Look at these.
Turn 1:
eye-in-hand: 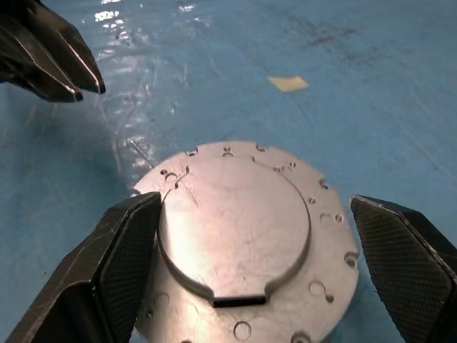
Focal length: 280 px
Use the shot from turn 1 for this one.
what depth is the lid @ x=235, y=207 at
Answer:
It's roughly 9.8 centimeters from the lens.
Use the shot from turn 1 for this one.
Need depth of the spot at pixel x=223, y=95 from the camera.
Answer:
It's roughly 23.4 centimeters from the lens.
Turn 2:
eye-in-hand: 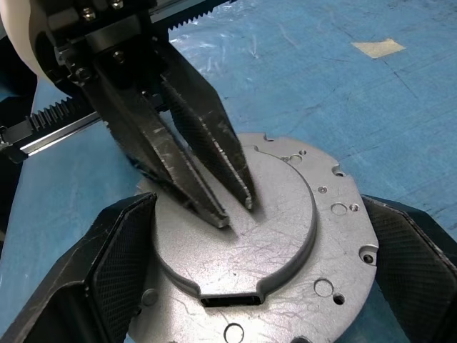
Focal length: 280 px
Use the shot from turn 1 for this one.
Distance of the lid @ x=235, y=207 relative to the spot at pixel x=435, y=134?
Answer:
About 16.8 centimeters.
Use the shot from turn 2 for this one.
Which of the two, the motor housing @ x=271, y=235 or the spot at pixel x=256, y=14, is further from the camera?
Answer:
The spot at pixel x=256, y=14 is the farther one.
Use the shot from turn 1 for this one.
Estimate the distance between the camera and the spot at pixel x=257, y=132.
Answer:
It's about 20.2 centimeters away.
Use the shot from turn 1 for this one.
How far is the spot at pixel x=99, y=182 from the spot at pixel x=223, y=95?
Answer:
Around 11.8 centimeters.
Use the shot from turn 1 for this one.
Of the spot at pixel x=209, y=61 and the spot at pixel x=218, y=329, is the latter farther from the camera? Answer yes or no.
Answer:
no
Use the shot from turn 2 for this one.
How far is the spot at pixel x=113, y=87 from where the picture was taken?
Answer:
9.1 centimeters or so.
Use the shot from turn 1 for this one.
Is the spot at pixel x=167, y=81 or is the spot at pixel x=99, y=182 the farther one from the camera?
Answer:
The spot at pixel x=167, y=81.
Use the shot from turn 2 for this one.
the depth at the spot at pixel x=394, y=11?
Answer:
Looks like 22.8 centimeters.
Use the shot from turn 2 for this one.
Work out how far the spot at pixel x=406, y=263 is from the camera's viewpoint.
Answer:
It's 7.1 centimeters away.
